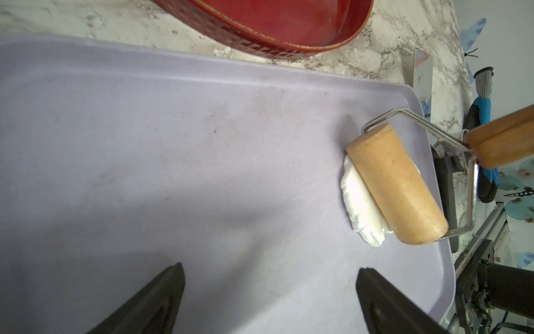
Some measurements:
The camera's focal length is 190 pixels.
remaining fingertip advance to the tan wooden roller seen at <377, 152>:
8 centimetres
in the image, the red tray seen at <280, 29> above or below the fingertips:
above
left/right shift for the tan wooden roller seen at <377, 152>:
right 9 centimetres
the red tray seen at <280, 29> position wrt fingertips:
right 1 centimetre, then up 12 centimetres, then forward 13 centimetres
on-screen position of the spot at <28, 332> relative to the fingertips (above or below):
below
